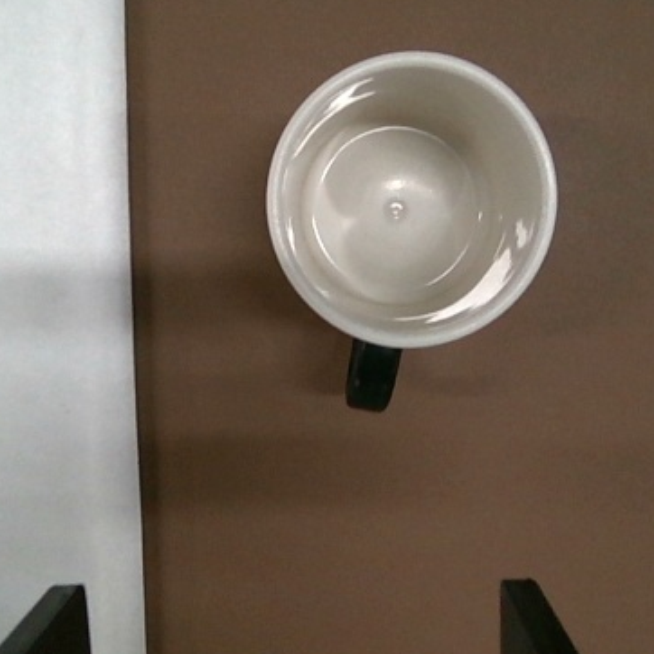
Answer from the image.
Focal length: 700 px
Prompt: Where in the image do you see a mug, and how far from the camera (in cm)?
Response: (411,201), 31cm

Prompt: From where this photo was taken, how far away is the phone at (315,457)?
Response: This image doesn't seem to have a phone in it.

